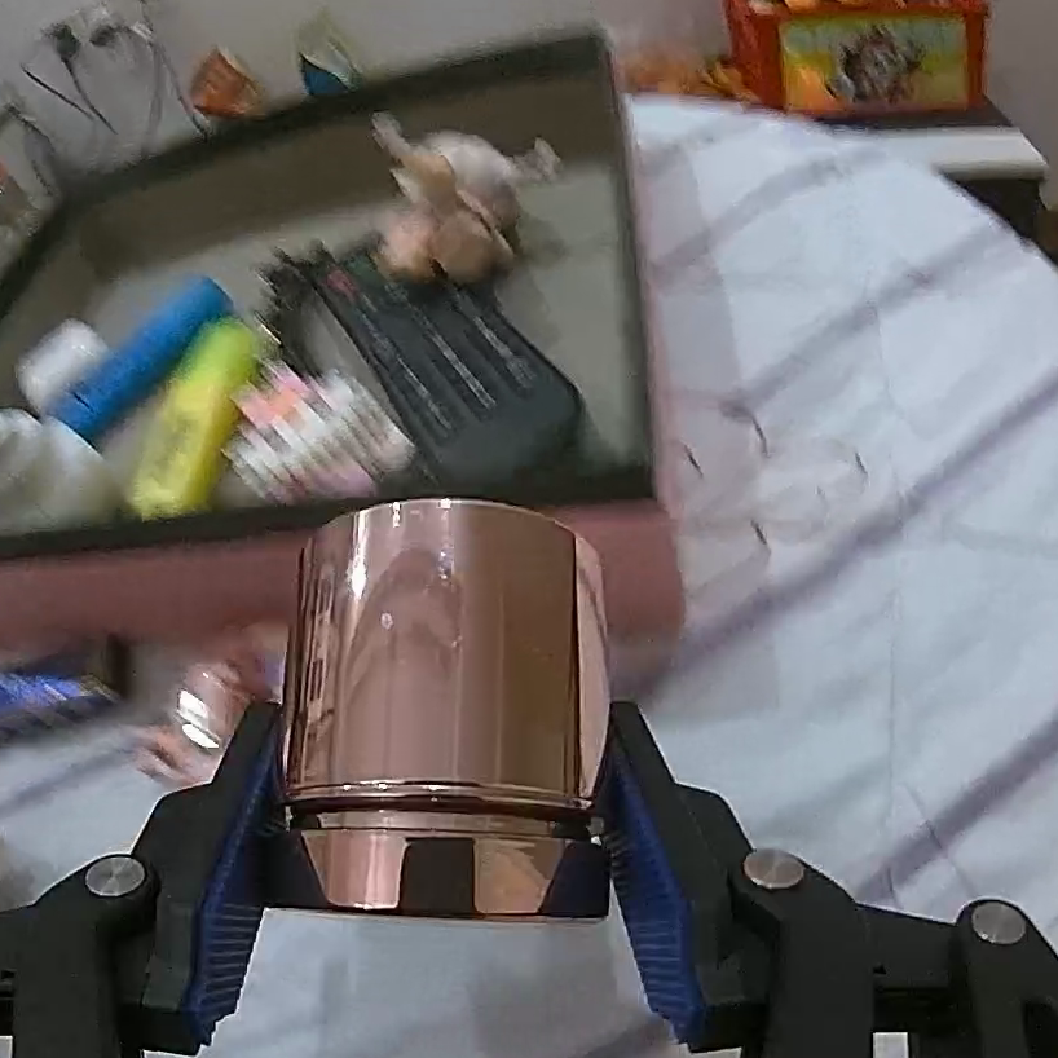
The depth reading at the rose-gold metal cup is 3.9 in.
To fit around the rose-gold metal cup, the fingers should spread 1.7 in.
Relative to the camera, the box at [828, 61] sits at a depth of 29.7 in.
